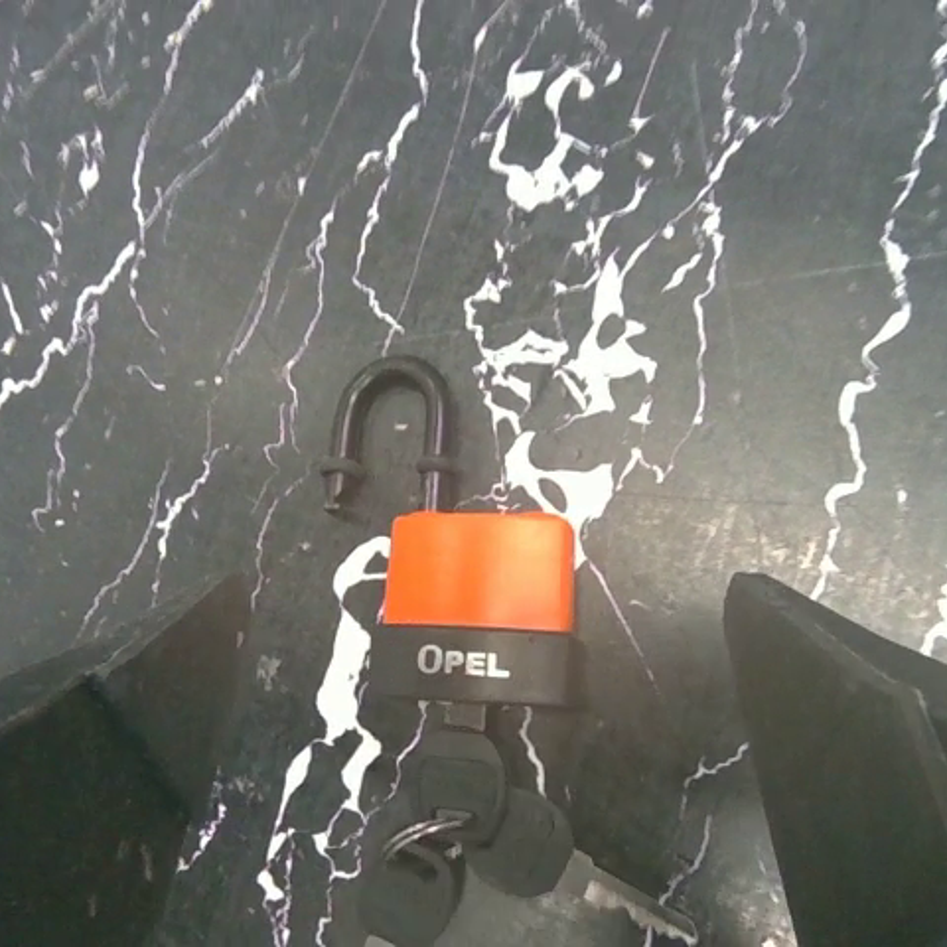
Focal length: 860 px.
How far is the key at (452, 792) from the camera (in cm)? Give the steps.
True size ≈ 2.5 cm
Endpoints: (444, 840), (464, 731)
Size in the image = √((464 - 444)² + (840 - 731)²) = 111 px
Depth = focal length · true size / size in the image = 860 · 2.5 / 111 = 19.4 cm
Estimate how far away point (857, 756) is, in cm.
9.5
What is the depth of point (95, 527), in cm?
23.1
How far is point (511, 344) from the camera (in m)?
0.216
